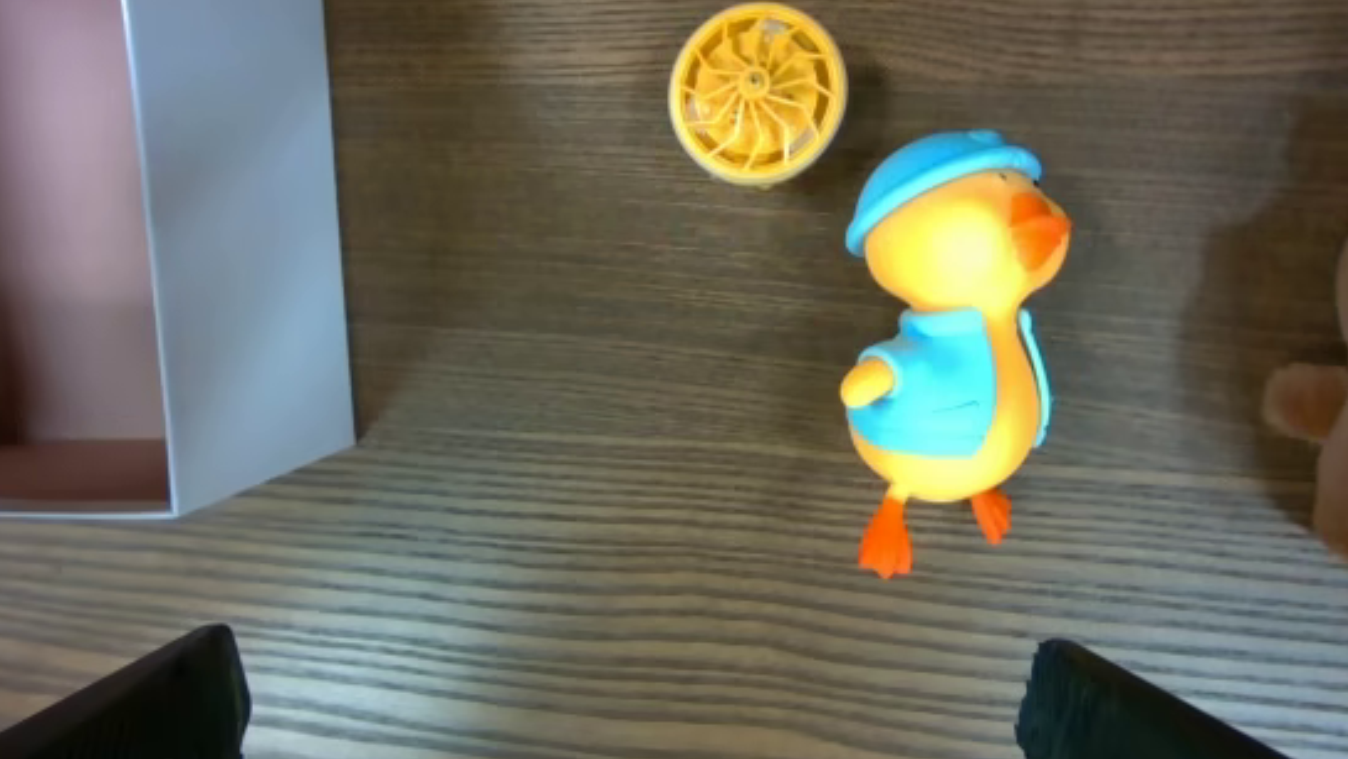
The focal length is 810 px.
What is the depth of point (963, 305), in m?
0.212
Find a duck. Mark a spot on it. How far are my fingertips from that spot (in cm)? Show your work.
Where the fingertips would meet: pixel (646, 667), depth ≈ 9.5 cm
Duck: pixel (960, 236), depth ≈ 20.7 cm
Forward = object depth - fingertip depth = 20.7 - 9.5 = 11.2 cm
Right of the fingertips ≈ 8.1 cm
Down from the fingertips ≈ -7.0 cm
Total distance = sqrt(forward^2 + right^2 + down^2) = sqrt(11.2^2 + 8.1^2 + (-7.0)^2) = 15.5 cm
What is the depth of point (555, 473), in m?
0.284
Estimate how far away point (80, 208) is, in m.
0.300
